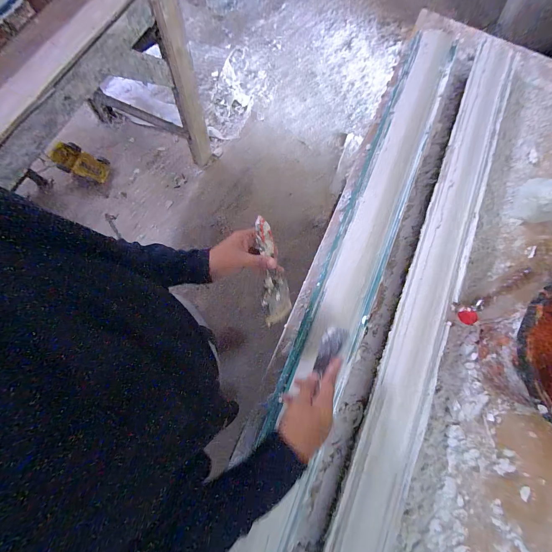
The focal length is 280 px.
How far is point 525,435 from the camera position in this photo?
52.8 centimetres

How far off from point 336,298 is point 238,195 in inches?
45.56

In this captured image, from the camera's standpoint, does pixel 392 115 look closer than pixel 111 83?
Yes

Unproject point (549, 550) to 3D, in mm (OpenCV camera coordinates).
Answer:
(468, 470, 477)

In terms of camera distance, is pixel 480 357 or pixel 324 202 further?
pixel 324 202

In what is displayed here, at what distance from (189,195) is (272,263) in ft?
4.190

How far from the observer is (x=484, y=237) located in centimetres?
62.0

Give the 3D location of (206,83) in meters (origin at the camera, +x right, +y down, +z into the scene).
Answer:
(-0.411, -1.140, 1.642)

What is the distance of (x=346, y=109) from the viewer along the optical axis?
5.669 ft

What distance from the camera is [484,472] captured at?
502 millimetres

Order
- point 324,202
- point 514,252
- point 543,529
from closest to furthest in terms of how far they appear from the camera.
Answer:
point 543,529 → point 514,252 → point 324,202

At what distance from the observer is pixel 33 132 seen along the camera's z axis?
28.18 inches

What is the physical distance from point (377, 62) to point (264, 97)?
2.592ft

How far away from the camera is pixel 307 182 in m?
1.568

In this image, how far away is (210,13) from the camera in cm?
193.4

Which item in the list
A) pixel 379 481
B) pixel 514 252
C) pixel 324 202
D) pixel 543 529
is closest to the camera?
pixel 379 481

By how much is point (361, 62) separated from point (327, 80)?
26.6 cm

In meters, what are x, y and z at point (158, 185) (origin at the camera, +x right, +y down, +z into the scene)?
(-0.653, -0.505, 1.543)

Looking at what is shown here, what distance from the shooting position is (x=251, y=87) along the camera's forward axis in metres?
1.711

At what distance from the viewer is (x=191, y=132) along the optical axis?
1306 millimetres

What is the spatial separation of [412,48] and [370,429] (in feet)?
2.829

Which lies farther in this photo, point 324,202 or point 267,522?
point 324,202

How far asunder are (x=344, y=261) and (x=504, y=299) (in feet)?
1.131
